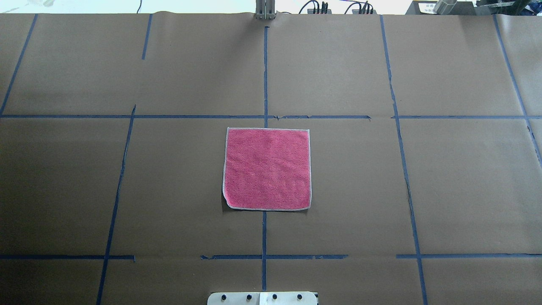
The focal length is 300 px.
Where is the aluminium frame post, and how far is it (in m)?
(265, 9), 0.990 m
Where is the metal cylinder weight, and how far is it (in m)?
(442, 7), 1.078 m
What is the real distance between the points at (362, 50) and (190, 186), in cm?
70.3
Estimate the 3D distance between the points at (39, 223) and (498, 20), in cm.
156.1
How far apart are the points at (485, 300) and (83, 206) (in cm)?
105.8
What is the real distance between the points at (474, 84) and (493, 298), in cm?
62.0
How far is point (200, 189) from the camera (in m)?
0.817
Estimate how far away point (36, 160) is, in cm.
84.0
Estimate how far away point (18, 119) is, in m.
0.888
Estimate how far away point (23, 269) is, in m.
0.737
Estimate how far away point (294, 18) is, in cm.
103.3
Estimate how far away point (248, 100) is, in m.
0.919
